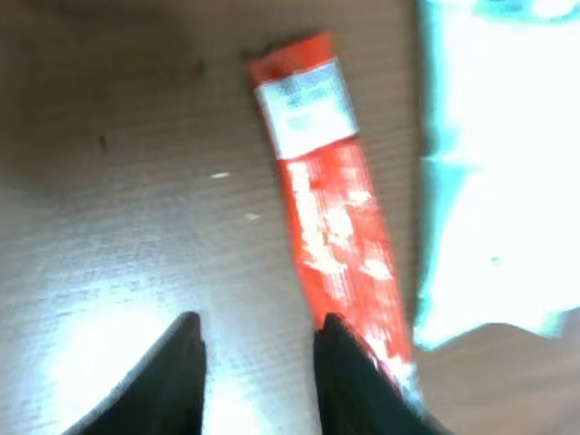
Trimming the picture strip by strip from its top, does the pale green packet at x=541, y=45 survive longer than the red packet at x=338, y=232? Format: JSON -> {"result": "no"}
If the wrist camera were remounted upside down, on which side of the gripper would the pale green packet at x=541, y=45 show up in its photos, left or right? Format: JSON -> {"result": "left"}
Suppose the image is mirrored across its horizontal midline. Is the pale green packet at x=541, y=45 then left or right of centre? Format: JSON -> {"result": "right"}
